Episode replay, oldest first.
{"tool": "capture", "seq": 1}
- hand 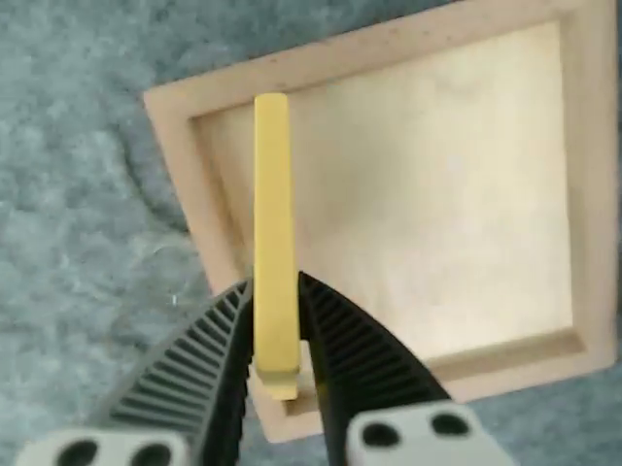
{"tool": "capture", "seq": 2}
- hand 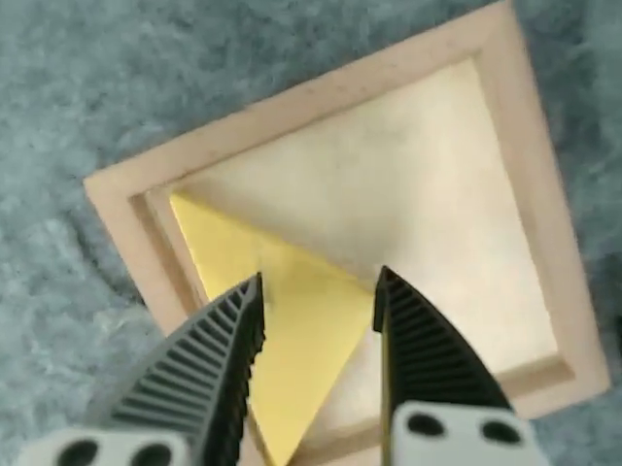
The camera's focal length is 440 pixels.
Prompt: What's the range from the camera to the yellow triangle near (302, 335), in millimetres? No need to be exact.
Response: 137 millimetres or so.

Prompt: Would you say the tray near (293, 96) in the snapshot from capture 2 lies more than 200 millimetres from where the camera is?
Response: No

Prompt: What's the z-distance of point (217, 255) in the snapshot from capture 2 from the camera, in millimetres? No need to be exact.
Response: About 132 millimetres.

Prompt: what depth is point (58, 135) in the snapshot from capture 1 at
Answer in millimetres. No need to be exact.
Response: Estimated at 129 millimetres.

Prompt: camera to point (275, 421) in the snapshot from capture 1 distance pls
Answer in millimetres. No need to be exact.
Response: Roughly 157 millimetres.

